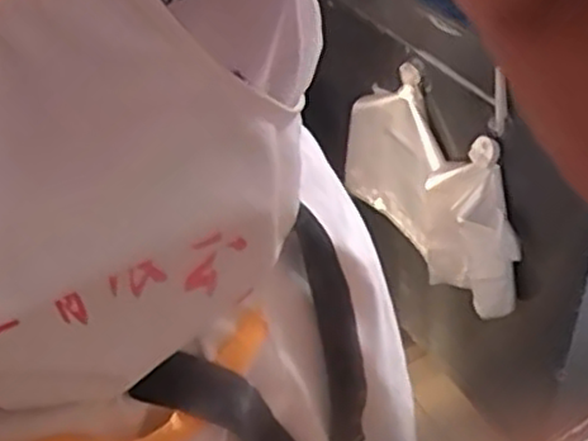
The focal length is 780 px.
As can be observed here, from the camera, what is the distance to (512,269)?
109.6cm

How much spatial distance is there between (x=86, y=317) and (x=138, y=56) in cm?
14.4

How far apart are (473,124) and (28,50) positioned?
0.962 m

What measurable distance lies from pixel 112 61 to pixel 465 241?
95.9 centimetres

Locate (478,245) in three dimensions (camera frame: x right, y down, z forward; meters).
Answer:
(0.265, 0.036, 1.115)

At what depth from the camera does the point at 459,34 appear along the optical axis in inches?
39.39

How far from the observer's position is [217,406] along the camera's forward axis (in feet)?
1.405

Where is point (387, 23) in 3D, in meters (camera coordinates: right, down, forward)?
(0.131, -0.277, 1.100)

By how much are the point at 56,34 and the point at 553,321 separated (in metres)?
1.005

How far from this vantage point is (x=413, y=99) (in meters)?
1.153

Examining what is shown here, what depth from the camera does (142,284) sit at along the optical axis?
352 mm

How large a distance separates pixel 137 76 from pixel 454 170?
0.887 metres

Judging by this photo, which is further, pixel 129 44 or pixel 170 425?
pixel 170 425

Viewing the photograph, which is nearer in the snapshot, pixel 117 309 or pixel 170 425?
pixel 117 309

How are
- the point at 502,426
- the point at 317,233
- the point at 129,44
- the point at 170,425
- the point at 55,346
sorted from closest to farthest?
the point at 129,44, the point at 55,346, the point at 170,425, the point at 317,233, the point at 502,426

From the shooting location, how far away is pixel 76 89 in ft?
0.761

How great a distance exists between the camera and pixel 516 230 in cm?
107.3

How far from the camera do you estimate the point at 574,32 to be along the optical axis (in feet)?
1.119

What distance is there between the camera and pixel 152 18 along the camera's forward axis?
0.772 ft

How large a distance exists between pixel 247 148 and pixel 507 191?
78.2 centimetres

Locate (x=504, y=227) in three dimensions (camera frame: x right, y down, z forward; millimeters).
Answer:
(292, 10, 1075)

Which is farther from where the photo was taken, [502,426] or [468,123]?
[502,426]

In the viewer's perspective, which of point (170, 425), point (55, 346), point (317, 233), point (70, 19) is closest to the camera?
point (70, 19)
